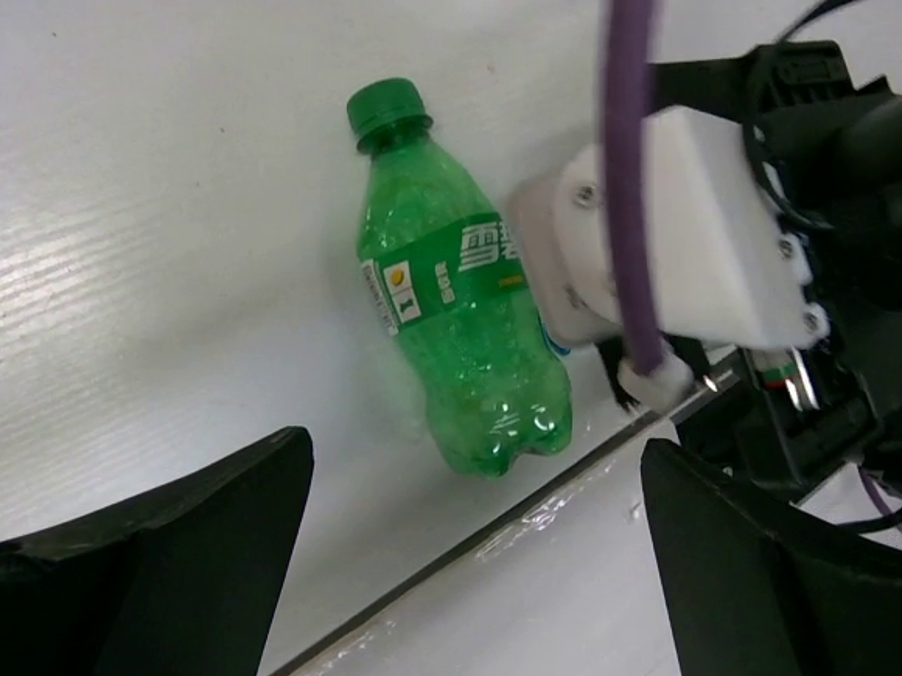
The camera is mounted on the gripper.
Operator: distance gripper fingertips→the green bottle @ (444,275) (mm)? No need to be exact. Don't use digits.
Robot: Ninety-three millimetres
